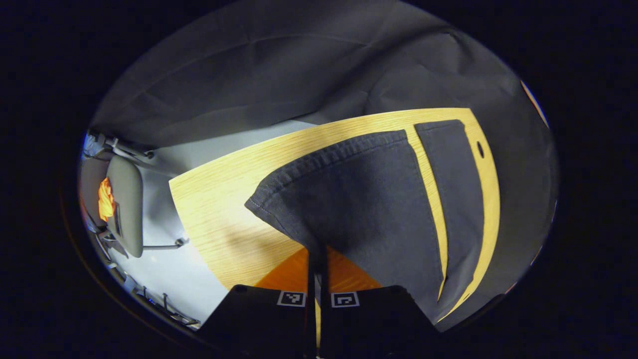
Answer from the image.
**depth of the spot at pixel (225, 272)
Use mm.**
114 millimetres

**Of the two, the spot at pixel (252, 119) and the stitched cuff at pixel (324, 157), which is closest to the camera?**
the stitched cuff at pixel (324, 157)

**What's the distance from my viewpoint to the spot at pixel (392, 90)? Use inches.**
21.1 inches

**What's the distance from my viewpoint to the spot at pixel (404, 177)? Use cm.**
15.8 centimetres

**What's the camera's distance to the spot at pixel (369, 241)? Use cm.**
13.8 centimetres

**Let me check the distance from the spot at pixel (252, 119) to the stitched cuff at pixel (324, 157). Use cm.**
75.4 centimetres

